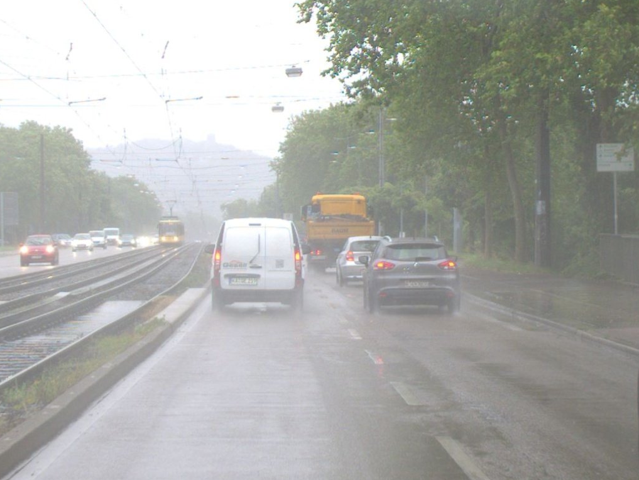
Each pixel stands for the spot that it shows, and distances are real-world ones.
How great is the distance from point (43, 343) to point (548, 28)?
24.5 meters

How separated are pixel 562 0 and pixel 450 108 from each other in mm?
22065

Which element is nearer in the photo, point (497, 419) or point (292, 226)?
point (497, 419)

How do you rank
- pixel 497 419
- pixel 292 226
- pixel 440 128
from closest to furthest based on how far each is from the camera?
pixel 497 419, pixel 292 226, pixel 440 128

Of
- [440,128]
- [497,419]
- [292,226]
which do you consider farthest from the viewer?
[440,128]

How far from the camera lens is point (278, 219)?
130 feet

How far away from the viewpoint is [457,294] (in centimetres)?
3951

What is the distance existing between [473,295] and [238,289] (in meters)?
4.32

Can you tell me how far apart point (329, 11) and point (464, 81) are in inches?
467

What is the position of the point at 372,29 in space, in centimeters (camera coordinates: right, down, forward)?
(152, -597, 6182)

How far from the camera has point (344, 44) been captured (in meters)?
64.0

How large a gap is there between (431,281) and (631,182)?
22532 millimetres

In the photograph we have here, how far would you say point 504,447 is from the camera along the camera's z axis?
597 inches

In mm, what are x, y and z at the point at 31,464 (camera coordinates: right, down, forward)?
(-1823, 1412, 13623)

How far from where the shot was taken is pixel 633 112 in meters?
59.8

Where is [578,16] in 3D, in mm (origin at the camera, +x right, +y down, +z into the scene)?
(6281, -5401, 52317)

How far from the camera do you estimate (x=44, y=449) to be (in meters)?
14.5

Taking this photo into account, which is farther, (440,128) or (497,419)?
(440,128)

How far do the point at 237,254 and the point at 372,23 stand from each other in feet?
76.7

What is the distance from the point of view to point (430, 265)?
3947 centimetres

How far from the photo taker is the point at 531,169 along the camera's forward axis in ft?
240

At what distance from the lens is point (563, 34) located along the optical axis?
52.6 m
